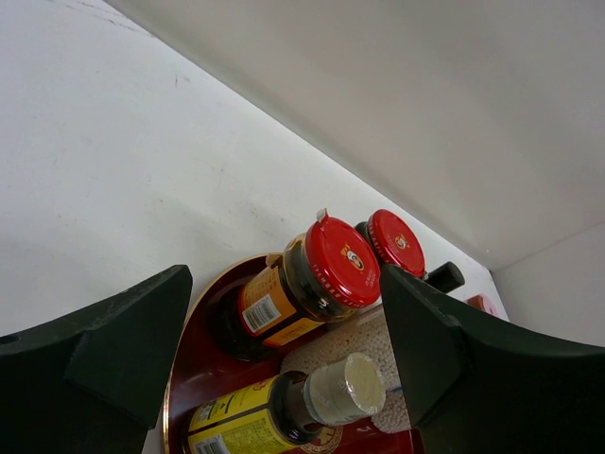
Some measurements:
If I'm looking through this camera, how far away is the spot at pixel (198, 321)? roughly 29.2 centimetres
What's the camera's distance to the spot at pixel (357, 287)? roughly 23.4 centimetres
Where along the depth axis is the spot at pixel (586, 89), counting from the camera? roughly 56.8 centimetres
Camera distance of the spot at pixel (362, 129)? roughly 62.9 centimetres
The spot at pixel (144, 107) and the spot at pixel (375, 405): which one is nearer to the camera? the spot at pixel (375, 405)
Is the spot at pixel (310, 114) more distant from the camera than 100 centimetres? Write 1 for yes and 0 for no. 0
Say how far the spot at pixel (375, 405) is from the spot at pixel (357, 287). roughly 8.0 centimetres
